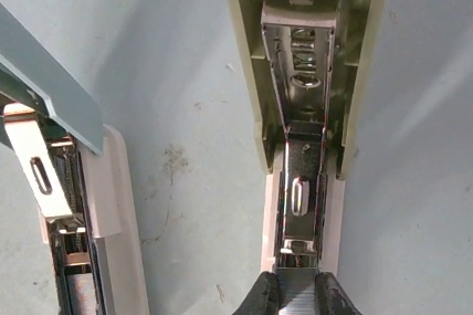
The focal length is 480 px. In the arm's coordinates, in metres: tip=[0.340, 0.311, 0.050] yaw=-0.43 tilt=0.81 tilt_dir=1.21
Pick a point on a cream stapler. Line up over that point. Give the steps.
Cream stapler: pixel (302, 59)
Going straight down, the gripper lands at: (304, 261)
Error right in the image ≈ 0.005 m
Error up in the image ≈ 0.055 m
Image right, in the arm's axes = (cos(yaw), sin(yaw)) = (cos(-0.43), sin(-0.43)) = (0.909, -0.417)
Image up, in the arm's axes = (-sin(yaw), cos(yaw)) = (0.417, 0.909)
Move = error right × image right + error up × image up = 0.005 × (0.909, -0.417) + 0.055 × (0.417, 0.909) = (0.027, 0.048) m
Goal = tip + move = (0.340, 0.311) + (0.027, 0.048) = (0.367, 0.359) m
Distance to move = √(0.027² + 0.048²) = 0.055 m
Lined up before the move (within 0.02 m)? 0.055 ≥ 0.02, so no
